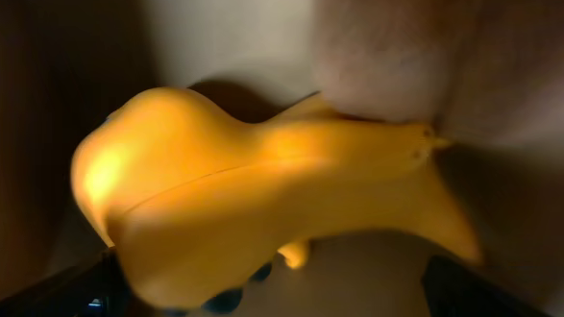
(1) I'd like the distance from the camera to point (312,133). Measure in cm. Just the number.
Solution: 8.7
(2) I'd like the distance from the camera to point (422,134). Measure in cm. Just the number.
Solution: 8.8
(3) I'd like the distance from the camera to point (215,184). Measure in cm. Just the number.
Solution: 8.4
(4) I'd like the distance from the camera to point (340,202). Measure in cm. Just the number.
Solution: 9.1
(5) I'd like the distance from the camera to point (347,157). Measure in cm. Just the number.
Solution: 8.6
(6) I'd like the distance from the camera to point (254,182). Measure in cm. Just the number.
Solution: 8.5
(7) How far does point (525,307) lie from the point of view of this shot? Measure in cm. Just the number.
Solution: 6.5
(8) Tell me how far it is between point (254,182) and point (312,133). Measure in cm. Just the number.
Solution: 2.1
